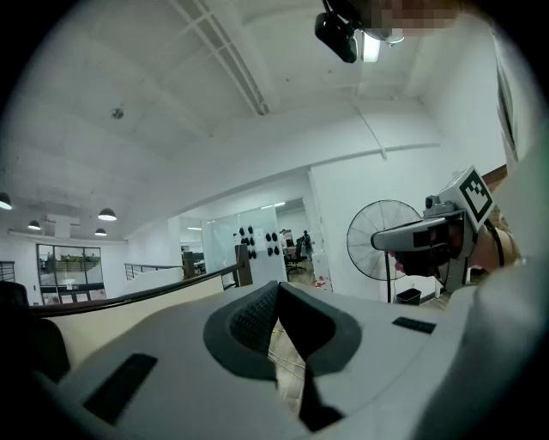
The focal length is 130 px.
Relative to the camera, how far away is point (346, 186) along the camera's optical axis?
150.8 centimetres

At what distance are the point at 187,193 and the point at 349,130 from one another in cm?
307.7

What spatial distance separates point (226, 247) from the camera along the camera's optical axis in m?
4.266

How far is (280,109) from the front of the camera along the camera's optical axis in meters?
1.880

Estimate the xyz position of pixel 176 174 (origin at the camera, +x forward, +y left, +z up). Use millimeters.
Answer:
(2541, 2390, 1052)

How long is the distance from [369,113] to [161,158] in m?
4.541

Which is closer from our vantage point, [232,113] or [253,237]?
[232,113]

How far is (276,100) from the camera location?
172.3 cm

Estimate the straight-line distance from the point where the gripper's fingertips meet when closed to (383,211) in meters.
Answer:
1.380

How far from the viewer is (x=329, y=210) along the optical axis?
1544 millimetres

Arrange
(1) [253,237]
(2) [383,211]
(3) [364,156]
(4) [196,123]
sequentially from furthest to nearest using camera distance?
1. (1) [253,237]
2. (4) [196,123]
3. (3) [364,156]
4. (2) [383,211]

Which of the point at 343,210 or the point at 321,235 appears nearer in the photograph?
the point at 343,210

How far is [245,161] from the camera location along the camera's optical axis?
194.4cm

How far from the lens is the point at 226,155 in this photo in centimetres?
209.0

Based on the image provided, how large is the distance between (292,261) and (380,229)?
3814 millimetres

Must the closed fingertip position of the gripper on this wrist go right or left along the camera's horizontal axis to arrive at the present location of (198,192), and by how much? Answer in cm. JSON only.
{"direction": "left", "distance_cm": 148.5}

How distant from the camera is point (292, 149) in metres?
1.720

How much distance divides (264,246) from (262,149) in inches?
108.11

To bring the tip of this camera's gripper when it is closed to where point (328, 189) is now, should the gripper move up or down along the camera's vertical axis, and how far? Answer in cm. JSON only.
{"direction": "up", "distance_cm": 42.1}

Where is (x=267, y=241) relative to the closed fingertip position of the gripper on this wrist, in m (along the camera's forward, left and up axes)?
(3.711, 0.291, -0.632)

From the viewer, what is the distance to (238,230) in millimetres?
4170

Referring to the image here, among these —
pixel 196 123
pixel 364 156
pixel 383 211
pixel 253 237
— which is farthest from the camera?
pixel 253 237

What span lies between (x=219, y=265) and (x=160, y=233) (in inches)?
85.92

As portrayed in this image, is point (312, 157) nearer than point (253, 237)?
Yes

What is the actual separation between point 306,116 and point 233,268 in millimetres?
2526

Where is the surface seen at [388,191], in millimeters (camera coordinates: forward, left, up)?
(1333, -1421, 344)

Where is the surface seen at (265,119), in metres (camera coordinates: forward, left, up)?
(1.940, 0.196, 1.739)
